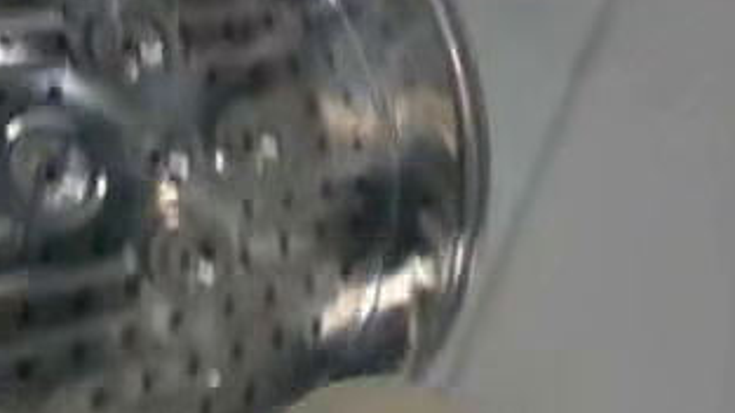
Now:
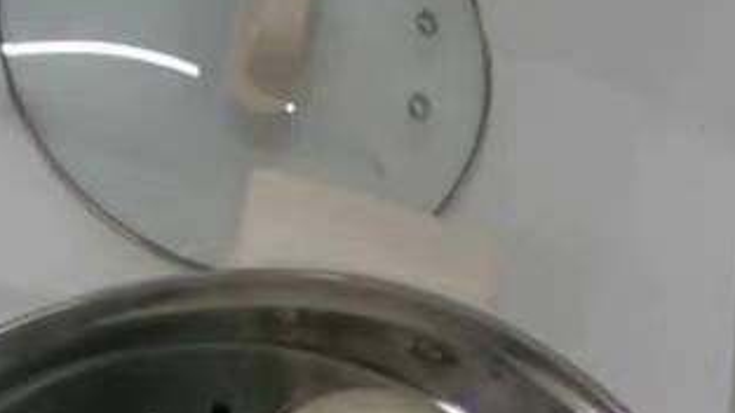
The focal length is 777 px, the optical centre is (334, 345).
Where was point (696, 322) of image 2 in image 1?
[504, 157]
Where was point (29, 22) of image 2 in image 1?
out of view
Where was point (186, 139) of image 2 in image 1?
out of view
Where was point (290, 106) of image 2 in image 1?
out of view
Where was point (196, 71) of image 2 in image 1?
out of view
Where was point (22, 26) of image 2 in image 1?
out of view
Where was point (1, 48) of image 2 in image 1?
out of view
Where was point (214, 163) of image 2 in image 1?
out of view
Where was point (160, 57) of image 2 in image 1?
out of view
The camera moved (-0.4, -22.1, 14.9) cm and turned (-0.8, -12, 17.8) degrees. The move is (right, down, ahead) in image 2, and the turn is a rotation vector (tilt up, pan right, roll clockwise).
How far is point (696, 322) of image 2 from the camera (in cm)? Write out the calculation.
Same point in image 1: (504, 157)
Lens distortion: small
Without the rotation = (504, 157) rotated by (0.8, 12, -17.8) degrees = (609, 61)
Disparity in y = 61 - 322 = -261 px
Pixels from centre = 61 - 345 = -284 px
Depth = (focal length * move down - pixels from centre * move ahead) / disparity = (777 * (-22.1) - (-284) * 14.9) / (-261) = (-17171.7 - (-4231.6)) / (-261) = -12940.1 / (-261) = 49.6 cm
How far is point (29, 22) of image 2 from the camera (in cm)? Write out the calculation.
Same point in image 1: out of view, so can't triangulate
Estimated depth ~ 40.6 cm
